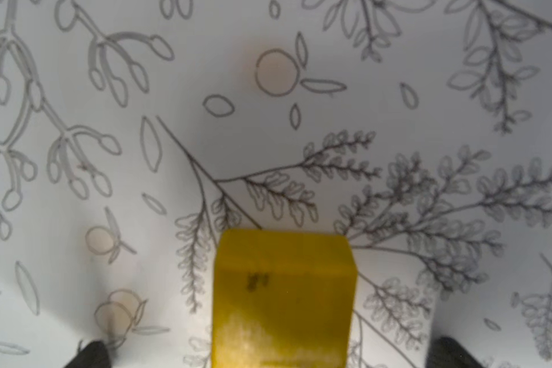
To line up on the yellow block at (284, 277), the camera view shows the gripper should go up.
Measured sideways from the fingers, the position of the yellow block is 4 millimeters to the right.
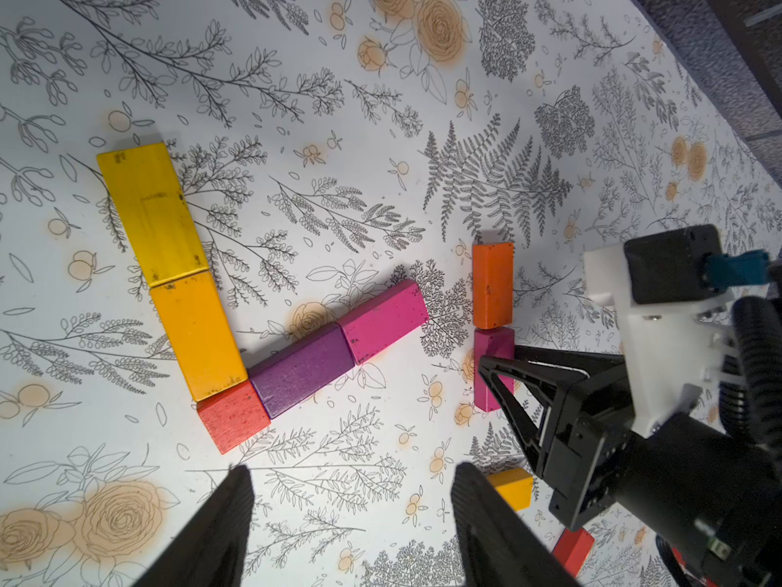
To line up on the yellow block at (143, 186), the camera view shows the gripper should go up.
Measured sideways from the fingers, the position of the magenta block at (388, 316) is 26 millimeters to the right.
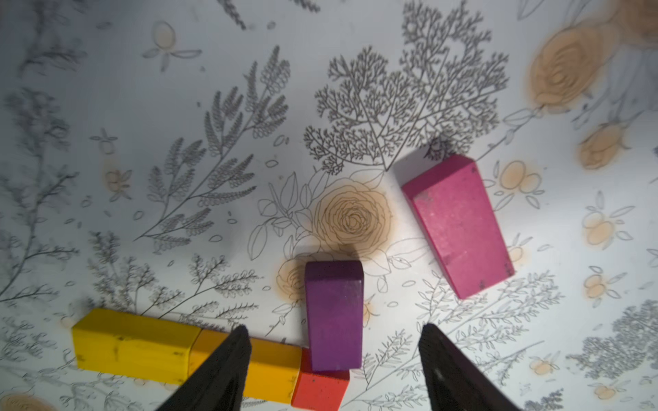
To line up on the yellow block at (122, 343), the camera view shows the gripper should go down.
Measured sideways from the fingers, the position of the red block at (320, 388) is 7 millimeters to the left.
